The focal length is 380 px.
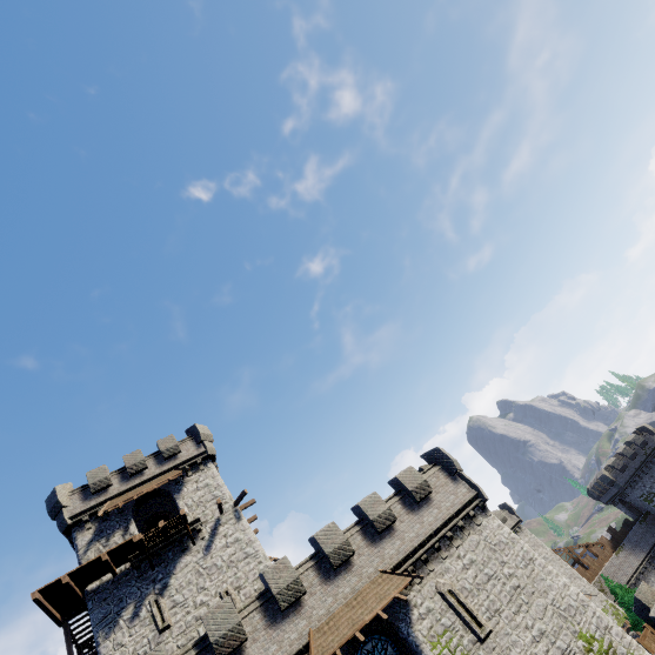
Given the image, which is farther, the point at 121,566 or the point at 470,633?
the point at 121,566

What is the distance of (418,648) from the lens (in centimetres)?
1582

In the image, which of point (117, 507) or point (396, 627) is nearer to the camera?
point (396, 627)

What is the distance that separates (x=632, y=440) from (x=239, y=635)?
220ft

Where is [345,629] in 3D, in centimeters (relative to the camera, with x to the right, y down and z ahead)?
(73, 1296, 1552)

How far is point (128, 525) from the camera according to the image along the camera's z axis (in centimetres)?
2446

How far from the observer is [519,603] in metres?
17.7

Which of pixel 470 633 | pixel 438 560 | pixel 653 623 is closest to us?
pixel 470 633

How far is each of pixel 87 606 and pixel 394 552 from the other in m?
18.2

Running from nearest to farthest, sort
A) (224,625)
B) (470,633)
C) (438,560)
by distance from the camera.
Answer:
(224,625)
(470,633)
(438,560)

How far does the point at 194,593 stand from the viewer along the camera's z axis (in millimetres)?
21623

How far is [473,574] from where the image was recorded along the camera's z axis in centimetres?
1861

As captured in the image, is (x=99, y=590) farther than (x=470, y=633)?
Yes

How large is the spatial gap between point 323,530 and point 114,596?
13.6m

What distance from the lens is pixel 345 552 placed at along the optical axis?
1835 centimetres

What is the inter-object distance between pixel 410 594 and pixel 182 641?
42.1ft

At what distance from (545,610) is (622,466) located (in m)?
53.0

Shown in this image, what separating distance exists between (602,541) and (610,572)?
4.15m

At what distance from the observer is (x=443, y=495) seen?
2171 centimetres

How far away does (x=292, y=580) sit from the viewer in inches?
669

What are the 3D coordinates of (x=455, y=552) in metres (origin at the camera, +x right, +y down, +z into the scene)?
(6.69, 11.92, 19.47)

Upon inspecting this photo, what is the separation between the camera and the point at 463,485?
22.4 m

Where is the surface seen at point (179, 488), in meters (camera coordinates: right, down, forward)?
(-11.02, 12.14, 27.12)
